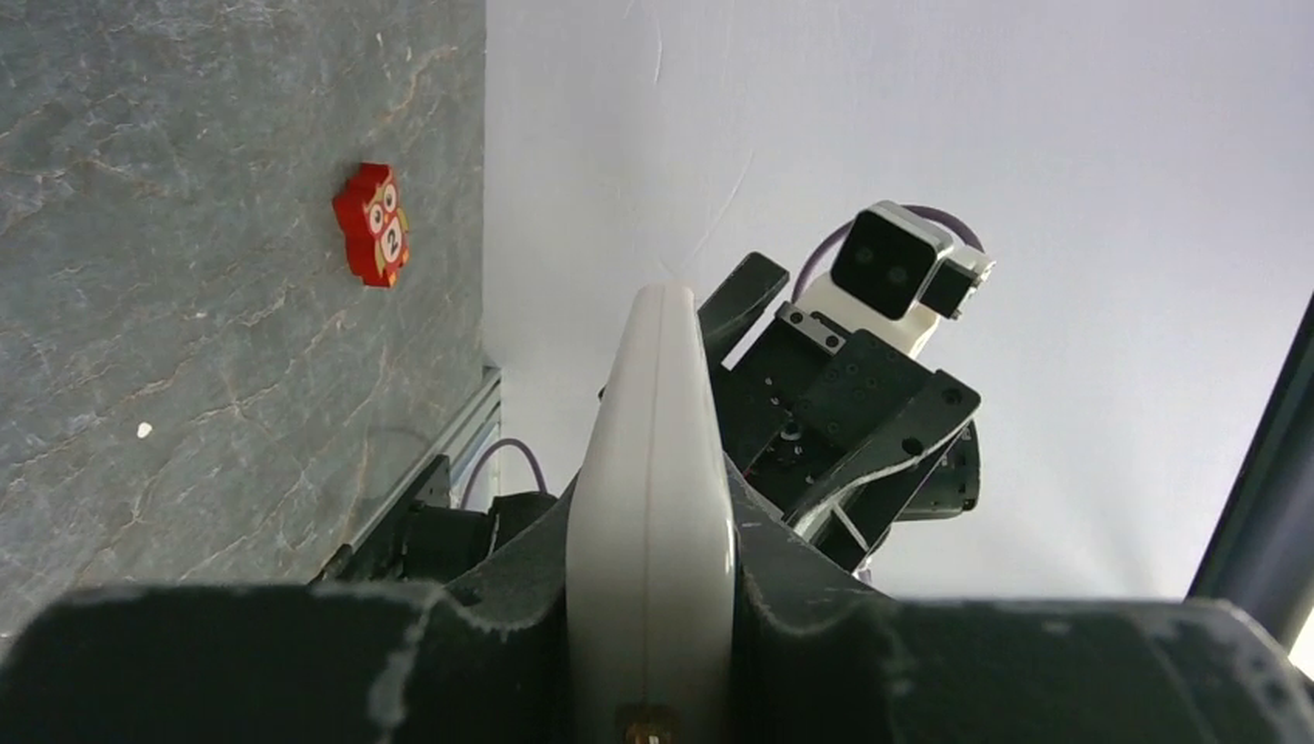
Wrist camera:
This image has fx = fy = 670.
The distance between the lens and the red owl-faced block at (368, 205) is 40.0 centimetres.
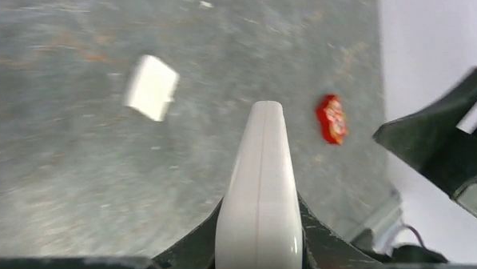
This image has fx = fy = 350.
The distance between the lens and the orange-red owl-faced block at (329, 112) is 51.6 centimetres.
